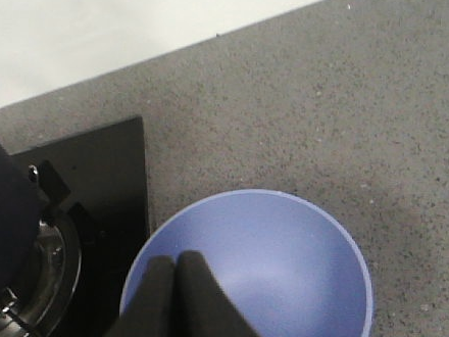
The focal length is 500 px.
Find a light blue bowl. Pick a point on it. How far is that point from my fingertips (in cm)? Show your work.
Where the fingertips would meet: pixel (182, 290), depth ≈ 11.7 cm
Light blue bowl: pixel (283, 259), depth ≈ 37.0 cm
Ahead = object depth − fingertip depth = 37.0 − 11.7 = 25.3 cm
Right of the fingertips ≈ 7.6 cm
Down from the fingertips ≈ 4.6 cm
Distance = √(ahead² + right² + down²) = √(25.3² + 7.6² + 4.6²) = 26.8 cm
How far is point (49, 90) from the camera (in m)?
0.63
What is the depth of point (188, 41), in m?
0.61
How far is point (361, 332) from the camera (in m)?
0.26
